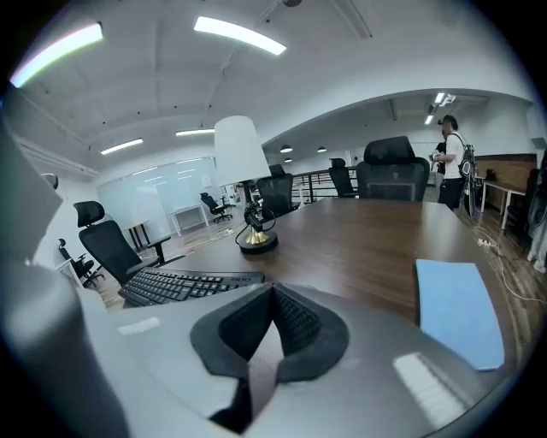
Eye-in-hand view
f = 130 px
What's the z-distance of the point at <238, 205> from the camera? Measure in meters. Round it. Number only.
6.6
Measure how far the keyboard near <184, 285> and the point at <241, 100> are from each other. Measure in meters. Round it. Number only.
5.0
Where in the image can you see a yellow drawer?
Not in the image
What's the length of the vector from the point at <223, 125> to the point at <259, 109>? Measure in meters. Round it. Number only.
4.4
